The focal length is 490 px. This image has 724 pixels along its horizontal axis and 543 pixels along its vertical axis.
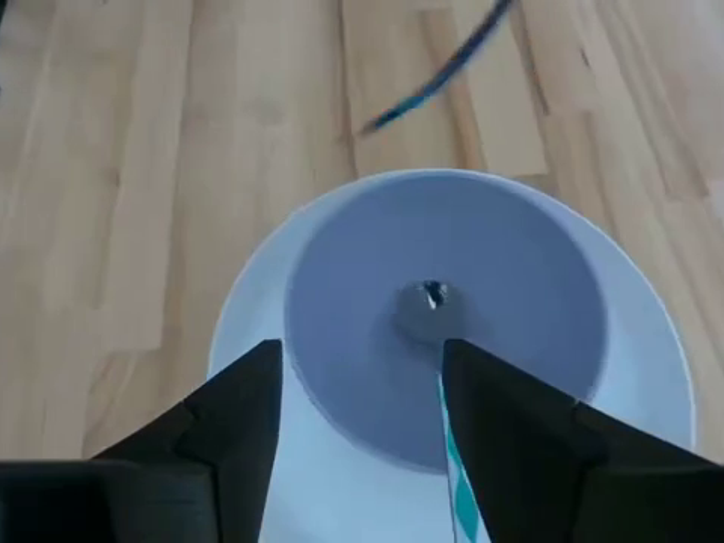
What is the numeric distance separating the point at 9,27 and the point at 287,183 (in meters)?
0.347

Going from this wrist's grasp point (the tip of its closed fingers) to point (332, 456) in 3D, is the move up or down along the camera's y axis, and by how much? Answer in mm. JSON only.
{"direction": "down", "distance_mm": 87}

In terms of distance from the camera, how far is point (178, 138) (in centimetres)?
38.4

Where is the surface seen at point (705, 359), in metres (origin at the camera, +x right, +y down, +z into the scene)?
(0.198, 0.051, 0.297)

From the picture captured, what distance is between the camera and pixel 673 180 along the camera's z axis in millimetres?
345

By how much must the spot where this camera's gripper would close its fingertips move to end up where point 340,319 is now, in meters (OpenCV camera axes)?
(-0.015, 0.007, 0.164)

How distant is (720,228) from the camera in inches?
12.97

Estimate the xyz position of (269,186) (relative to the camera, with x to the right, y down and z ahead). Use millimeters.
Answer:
(-69, -63, 361)

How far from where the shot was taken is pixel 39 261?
1.132ft

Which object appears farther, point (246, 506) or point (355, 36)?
point (355, 36)

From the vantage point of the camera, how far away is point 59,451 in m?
0.290

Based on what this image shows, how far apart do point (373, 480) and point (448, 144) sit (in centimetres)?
23.8

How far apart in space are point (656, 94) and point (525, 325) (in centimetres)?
22.8

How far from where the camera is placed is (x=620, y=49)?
1.292 feet

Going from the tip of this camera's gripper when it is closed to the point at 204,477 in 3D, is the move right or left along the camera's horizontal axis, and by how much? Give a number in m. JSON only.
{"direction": "left", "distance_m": 0.020}

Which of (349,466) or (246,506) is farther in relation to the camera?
(349,466)

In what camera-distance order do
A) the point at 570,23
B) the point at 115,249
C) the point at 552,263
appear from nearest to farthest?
1. the point at 552,263
2. the point at 115,249
3. the point at 570,23

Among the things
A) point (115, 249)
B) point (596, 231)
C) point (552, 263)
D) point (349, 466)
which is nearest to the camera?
point (552, 263)

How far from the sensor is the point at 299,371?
224 mm

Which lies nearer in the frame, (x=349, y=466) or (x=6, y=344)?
(x=349, y=466)

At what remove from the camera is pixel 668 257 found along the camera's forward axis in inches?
12.74

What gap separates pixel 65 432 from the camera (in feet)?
0.968

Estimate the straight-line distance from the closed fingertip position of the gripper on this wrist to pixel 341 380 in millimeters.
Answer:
146

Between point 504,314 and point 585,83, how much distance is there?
0.692 feet

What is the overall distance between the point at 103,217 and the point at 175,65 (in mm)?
155

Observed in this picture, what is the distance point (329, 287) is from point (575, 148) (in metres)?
0.216

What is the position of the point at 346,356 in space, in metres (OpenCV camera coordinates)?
(-0.009, 0.047, 0.269)
